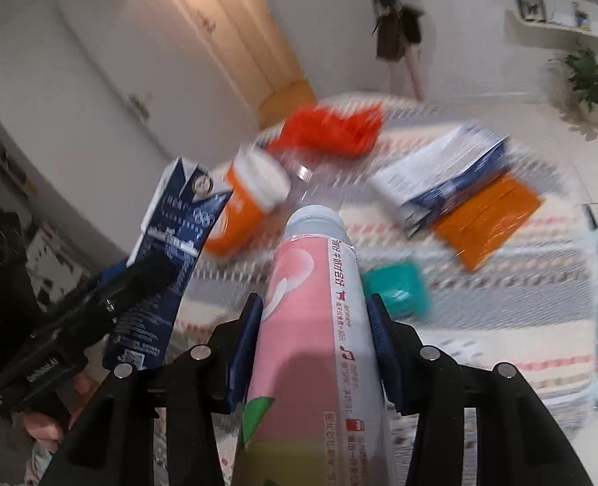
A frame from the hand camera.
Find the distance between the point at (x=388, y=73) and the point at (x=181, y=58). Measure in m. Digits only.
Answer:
1.484
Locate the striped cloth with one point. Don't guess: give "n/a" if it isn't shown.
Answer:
(x=493, y=285)
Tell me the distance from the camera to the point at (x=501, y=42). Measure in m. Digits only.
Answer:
0.898
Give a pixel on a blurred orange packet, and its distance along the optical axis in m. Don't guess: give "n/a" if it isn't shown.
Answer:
(x=489, y=219), 0.190 m
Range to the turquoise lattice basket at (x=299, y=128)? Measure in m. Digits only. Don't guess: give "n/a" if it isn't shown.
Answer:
n/a
